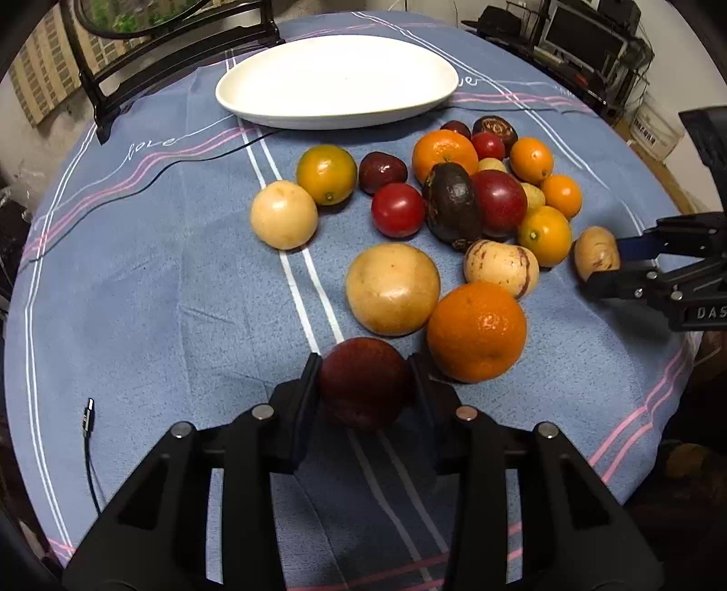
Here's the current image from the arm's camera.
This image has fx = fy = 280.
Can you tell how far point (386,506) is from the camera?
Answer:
From where the picture was taken, point (386,506) is about 97 millimeters away.
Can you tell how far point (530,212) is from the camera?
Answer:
From where the picture was taken, point (530,212) is about 145 millimeters away.
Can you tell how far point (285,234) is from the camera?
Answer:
From where the picture was taken, point (285,234) is about 144 millimeters away.
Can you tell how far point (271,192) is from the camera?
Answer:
From where the picture was taken, point (271,192) is about 140 millimeters away.
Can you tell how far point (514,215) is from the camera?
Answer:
From where the picture was taken, point (514,215) is about 142 millimeters away.
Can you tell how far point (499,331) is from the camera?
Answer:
From where the picture was taken, point (499,331) is about 103 millimeters away.
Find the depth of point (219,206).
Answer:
In this image, the depth of point (219,206) is roughly 173 millimeters.
